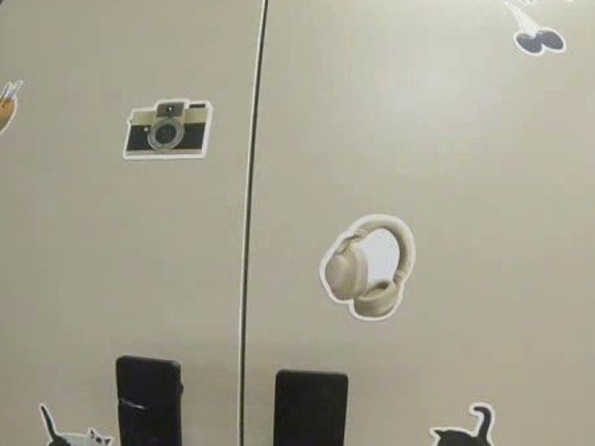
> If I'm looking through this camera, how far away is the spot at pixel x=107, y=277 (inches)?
7.2in
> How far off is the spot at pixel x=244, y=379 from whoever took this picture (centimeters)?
16.9cm
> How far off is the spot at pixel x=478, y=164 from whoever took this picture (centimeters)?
18.7cm
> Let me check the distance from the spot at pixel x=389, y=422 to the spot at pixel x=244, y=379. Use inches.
2.7in
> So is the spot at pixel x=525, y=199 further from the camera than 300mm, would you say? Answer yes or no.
No
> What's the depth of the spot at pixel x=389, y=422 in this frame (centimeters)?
16.0cm
